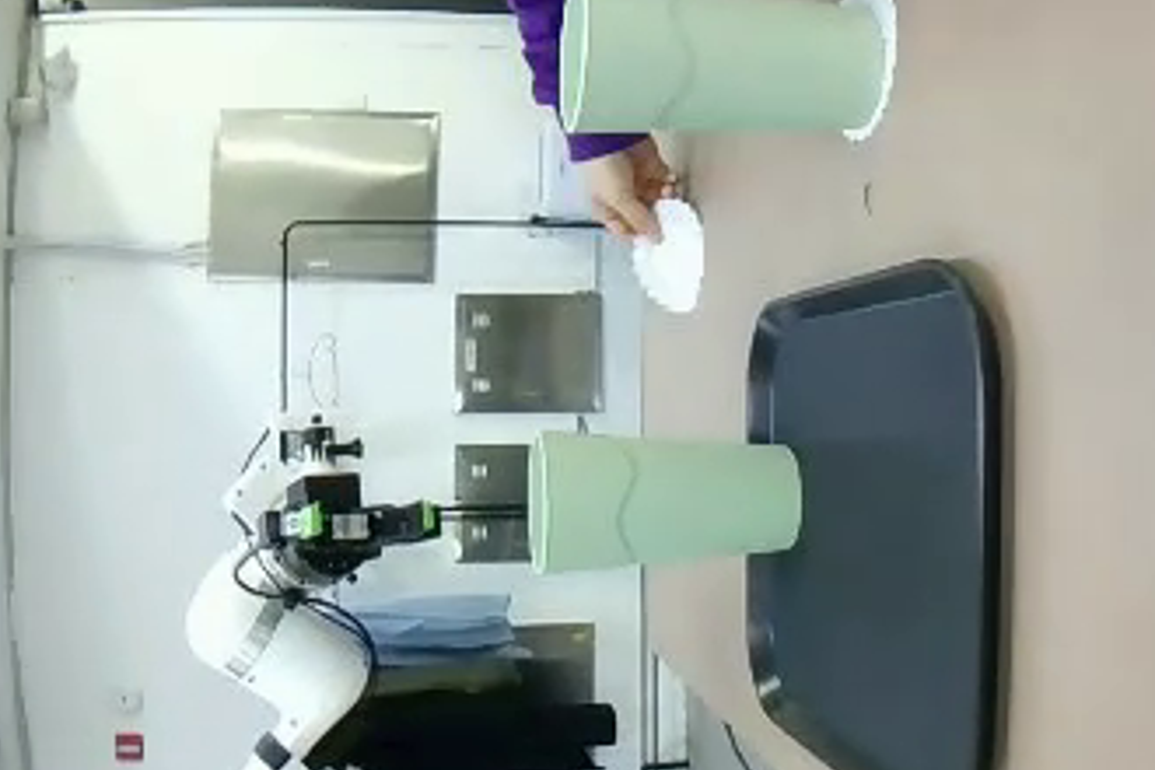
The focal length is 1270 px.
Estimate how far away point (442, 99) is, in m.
4.345
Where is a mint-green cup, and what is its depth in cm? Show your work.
Pixel: (614, 498)
Edge pixels: (665, 442), (665, 561)
Apparent size = 561 - 442 = 119 px
Actual size ≈ 7.0 cm
Depth = focal length · actual size / apparent size = 1270 · 7.0 / 119 = 74.7 cm
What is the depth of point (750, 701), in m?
0.871
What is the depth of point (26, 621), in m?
3.981
